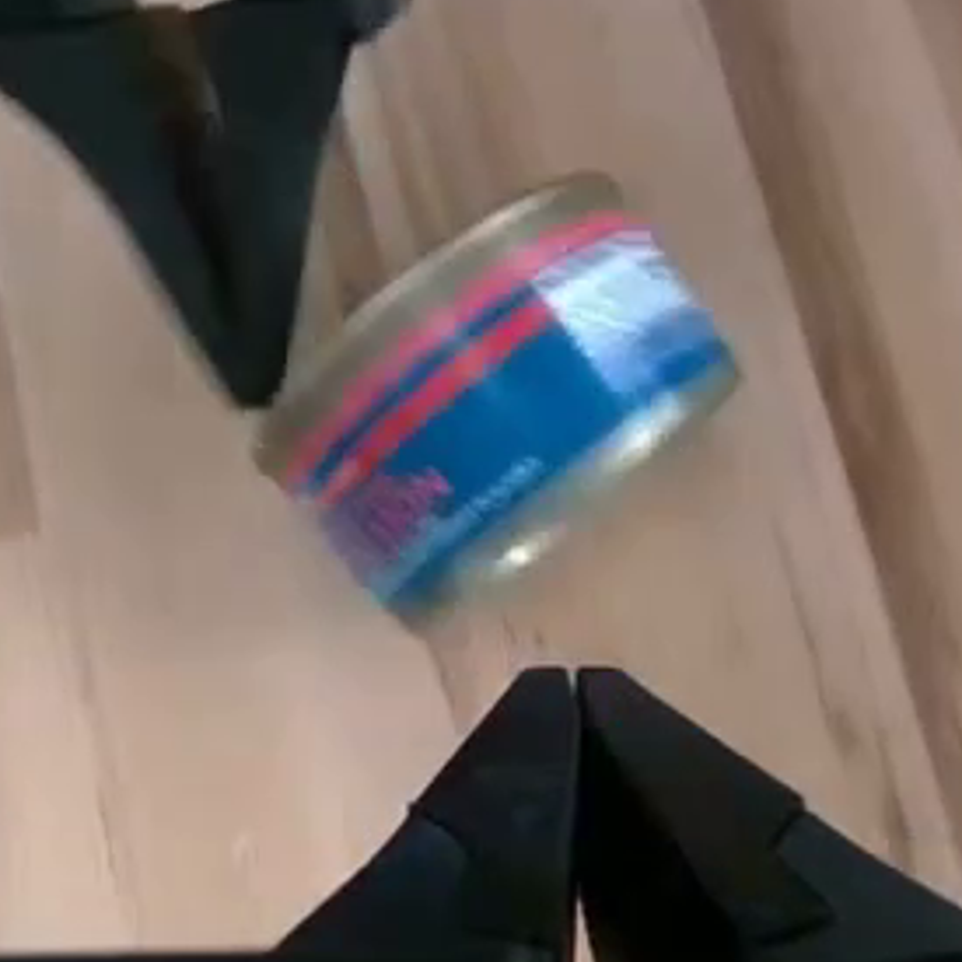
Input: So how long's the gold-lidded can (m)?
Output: 0.07 m
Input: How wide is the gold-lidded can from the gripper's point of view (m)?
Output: 0.05 m
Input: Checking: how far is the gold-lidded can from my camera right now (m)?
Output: 0.17 m
